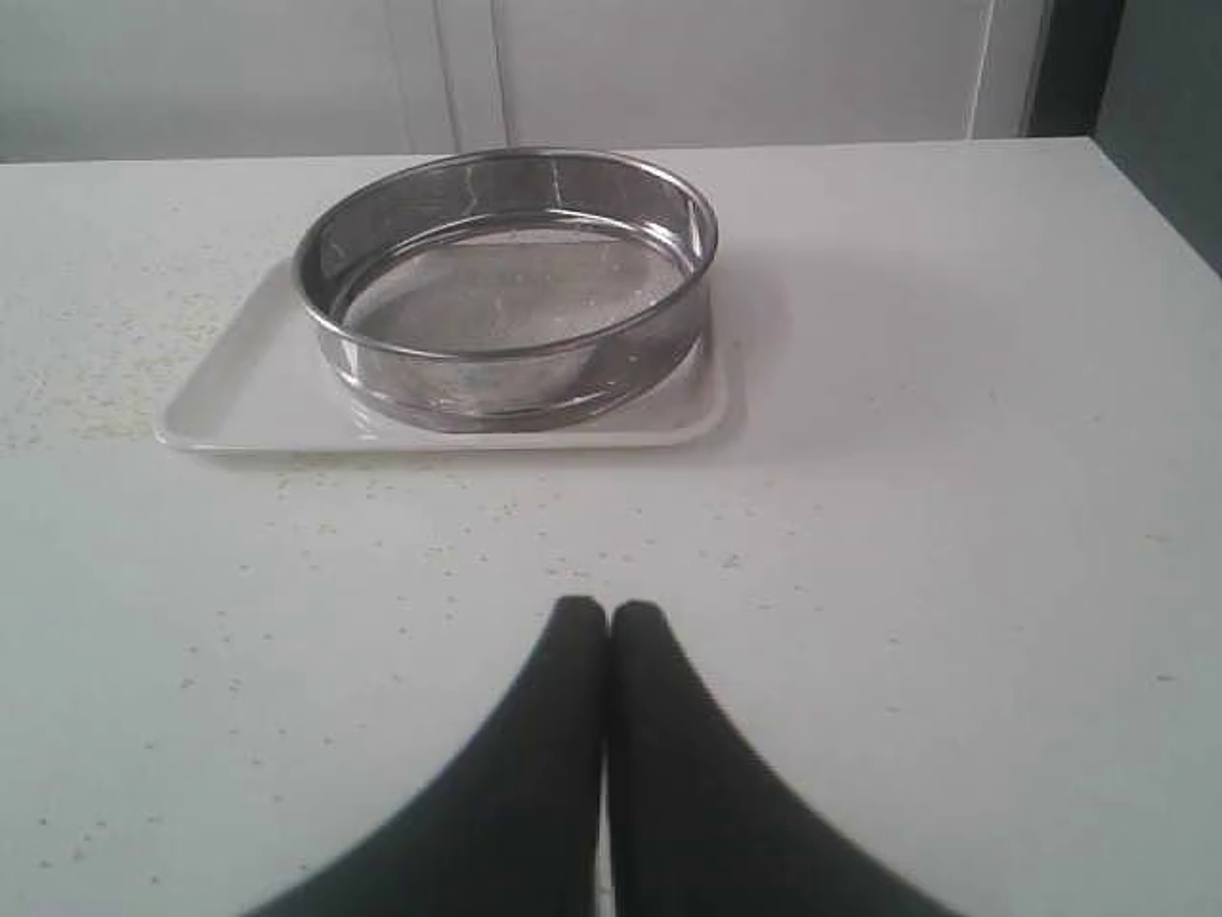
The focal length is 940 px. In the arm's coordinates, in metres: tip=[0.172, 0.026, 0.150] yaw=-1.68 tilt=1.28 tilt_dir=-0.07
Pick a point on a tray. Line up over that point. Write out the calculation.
Tray: at (231, 400)
Spot straight below the gripper: below the picture
Offset right in the picture ≈ -0.197 m
Offset up in the picture ≈ 0.292 m
Picture right, in the arm's axes = (cos(yaw), sin(yaw)) = (cos(-1.68), sin(-1.68)) = (-0.109, -0.994)
Picture up, in the arm's axes = (-sin(yaw), cos(yaw)) = (0.994, -0.109)
Move = offset right × picture right + offset up × picture up = -0.197 × (-0.109, -0.994) + 0.292 × (0.994, -0.109) = (0.312, 0.164) m
Target = tip + move = (0.172, 0.026) + (0.312, 0.164) = (0.484, 0.190) m
Length of the move = √(0.312² + 0.164²) = 0.352 m
Already lined up (within 0.02 m)? 0.352 ≥ 0.02, so no
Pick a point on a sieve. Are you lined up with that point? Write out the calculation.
Sieve: at (510, 287)
Spot straight below the gripper: below the picture
Offset right in the picture ≈ -0.070 m
Offset up in the picture ≈ 0.387 m
Picture right, in the arm's axes = (cos(yaw), sin(yaw)) = (cos(-1.68), sin(-1.68)) = (-0.109, -0.994)
Picture up, in the arm's axes = (-sin(yaw), cos(yaw)) = (0.994, -0.109)
Move = offset right × picture right + offset up × picture up = -0.070 × (-0.109, -0.994) + 0.387 × (0.994, -0.109) = (0.392, 0.027) m
Target = tip + move = (0.172, 0.026) + (0.392, 0.027) = (0.564, 0.053) m
Length of the move = √(0.392² + 0.027²) = 0.393 m
Lined up (within 0.02 m)? 0.393 ≥ 0.02, so no
